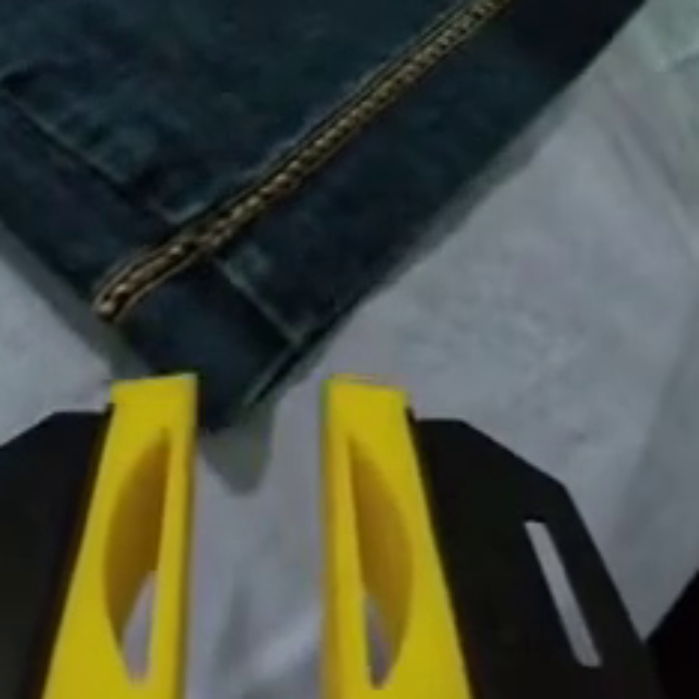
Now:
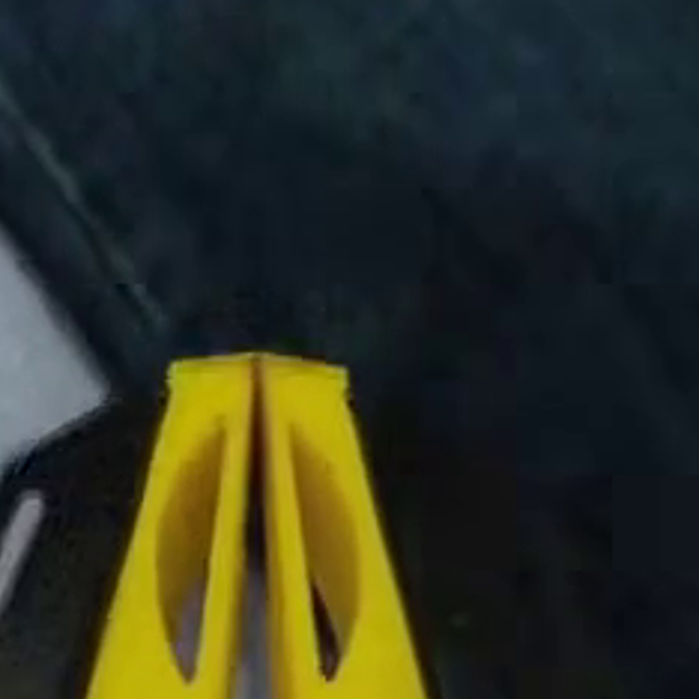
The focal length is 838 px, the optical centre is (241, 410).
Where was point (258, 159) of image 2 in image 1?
out of view
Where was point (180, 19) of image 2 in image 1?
out of view
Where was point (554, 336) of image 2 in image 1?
out of view
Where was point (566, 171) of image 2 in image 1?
out of view
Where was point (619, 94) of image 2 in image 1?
out of view
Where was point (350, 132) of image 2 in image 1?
out of view
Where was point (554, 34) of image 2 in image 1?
out of view
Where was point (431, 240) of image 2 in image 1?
out of view
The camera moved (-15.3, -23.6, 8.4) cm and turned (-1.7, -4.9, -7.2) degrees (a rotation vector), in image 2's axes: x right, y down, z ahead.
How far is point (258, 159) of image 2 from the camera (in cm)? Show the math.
In image 1: out of view, so can't triangulate
Depth by eye ≈ 22.8 cm
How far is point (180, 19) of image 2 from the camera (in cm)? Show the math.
In image 1: out of view, so can't triangulate
Depth by eye ≈ 23.2 cm
